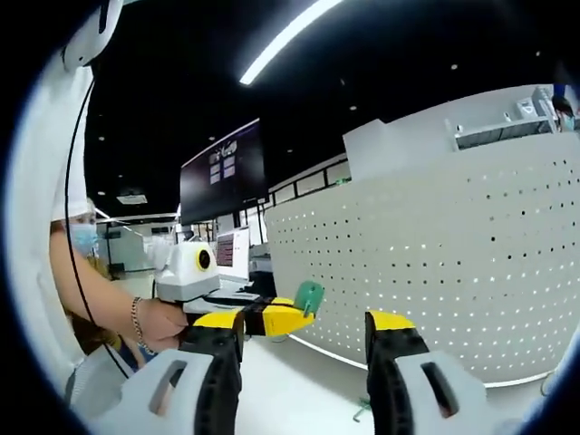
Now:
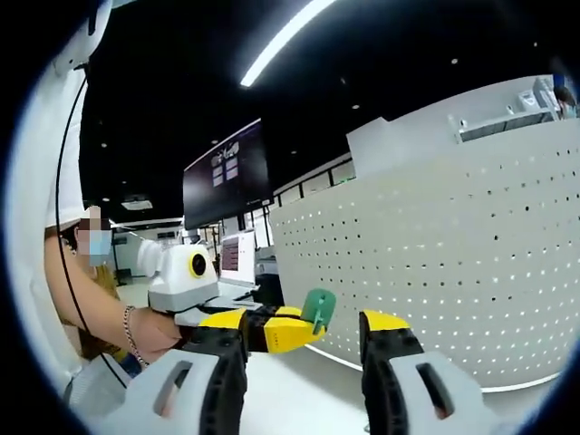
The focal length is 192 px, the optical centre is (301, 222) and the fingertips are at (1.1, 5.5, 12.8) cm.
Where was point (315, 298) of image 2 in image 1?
[306, 289]
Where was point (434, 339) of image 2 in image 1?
[433, 335]
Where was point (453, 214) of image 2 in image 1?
[450, 217]
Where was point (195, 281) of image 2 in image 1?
[201, 274]
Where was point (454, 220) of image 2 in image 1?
[451, 223]
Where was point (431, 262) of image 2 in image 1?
[428, 261]
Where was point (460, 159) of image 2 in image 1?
[458, 166]
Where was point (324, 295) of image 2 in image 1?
[314, 287]
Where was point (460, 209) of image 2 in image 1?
[457, 213]
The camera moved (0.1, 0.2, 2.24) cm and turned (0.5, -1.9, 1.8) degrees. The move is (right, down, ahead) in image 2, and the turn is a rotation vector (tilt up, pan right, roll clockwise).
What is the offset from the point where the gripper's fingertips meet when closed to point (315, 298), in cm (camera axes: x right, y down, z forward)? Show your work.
Match in image 1: (306, 289)
Lens distortion: small
Without the rotation = (306, 289) rotated by (-0.5, 1.9, -1.8) degrees = (315, 291)
Parallax in y = 291 - 298 = -7 px, too small to triangulate
Depth by eye ≈ 14.5 cm
Right of the camera ≈ 1.2 cm
Down from the camera ≈ 6.0 cm
From the fingertips = (right, down, depth) - fingertips = (1.2, 6.0, 14.5) - (1.1, 5.5, 12.8) = (0.1, 0.5, 1.7) cm
Is that point where the fingertips would close? no
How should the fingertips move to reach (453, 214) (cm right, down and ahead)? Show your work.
Match in image 1: (450, 217)
Lens distortion: too large to triangulate
Depth by eye ≈ 17.8 cm
Right of the camera ≈ 18.4 cm
Down from the camera ≈ -1.0 cm
From the fingertips = (right, down, depth) - fingertips = (18.4, -1.0, 17.8) - (1.1, 5.5, 12.8) = (17.3, -6.5, 5.0) cm
Is that point where the fingertips would close? no
